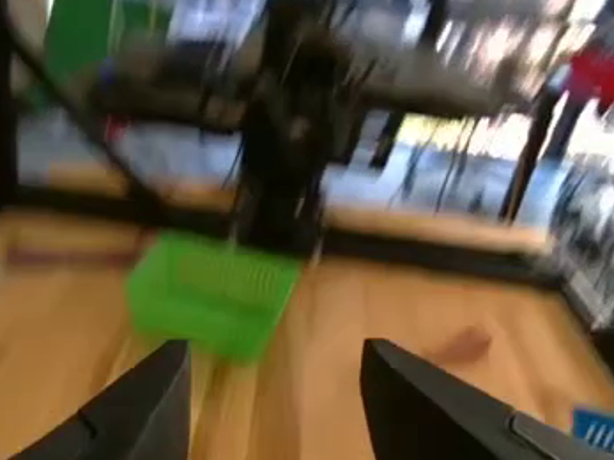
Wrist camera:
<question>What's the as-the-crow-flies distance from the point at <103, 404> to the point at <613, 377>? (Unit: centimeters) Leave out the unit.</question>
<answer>66.6</answer>
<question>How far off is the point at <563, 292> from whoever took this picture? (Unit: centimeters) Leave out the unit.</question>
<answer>75.9</answer>
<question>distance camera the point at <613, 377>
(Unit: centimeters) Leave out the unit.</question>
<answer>63.0</answer>
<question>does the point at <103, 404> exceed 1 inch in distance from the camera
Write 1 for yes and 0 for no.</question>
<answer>1</answer>
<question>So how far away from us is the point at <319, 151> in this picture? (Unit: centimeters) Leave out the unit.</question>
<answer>56.3</answer>
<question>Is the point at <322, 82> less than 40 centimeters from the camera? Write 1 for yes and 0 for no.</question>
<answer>0</answer>
